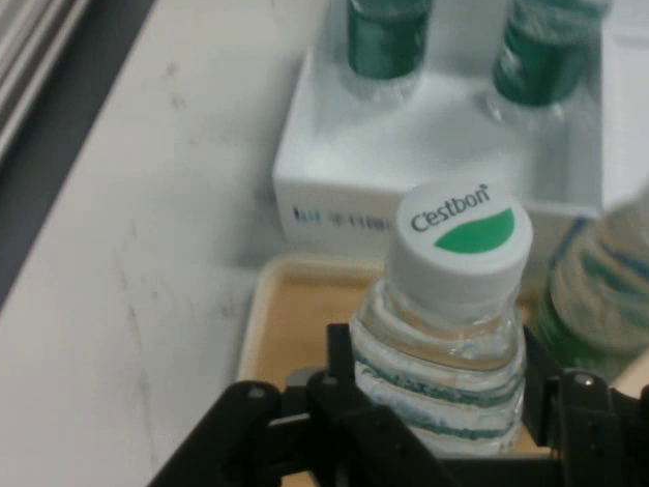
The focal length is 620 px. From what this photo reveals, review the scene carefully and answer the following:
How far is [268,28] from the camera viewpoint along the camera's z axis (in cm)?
55.6

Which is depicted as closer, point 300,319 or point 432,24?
point 300,319

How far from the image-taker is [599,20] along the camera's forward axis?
1.287 feet

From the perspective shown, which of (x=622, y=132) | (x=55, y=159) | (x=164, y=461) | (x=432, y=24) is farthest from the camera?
(x=55, y=159)

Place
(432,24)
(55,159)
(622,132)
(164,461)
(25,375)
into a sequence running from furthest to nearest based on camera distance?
(55,159) > (432,24) > (622,132) > (25,375) > (164,461)

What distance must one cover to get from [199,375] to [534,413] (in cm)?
28.5

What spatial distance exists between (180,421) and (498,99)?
12.41 inches

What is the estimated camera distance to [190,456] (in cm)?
10.7

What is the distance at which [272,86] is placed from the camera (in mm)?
522

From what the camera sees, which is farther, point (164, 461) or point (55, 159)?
point (55, 159)

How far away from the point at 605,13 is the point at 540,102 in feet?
0.231

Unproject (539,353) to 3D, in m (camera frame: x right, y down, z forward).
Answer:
(0.055, 0.028, 0.161)

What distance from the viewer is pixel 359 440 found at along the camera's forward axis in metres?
0.104

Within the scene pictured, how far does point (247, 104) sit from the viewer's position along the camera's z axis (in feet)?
1.688

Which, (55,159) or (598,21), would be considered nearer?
(598,21)

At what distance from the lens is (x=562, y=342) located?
318mm

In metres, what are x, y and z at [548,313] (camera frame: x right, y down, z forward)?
(0.114, 0.036, 0.320)

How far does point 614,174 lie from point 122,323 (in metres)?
0.329

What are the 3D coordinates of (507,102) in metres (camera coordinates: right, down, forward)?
(0.133, -0.103, 0.457)

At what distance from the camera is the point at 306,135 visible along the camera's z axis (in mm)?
454

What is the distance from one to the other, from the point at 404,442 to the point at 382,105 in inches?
16.76

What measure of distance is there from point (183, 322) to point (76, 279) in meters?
0.087

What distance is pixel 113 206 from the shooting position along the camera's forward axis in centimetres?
47.2
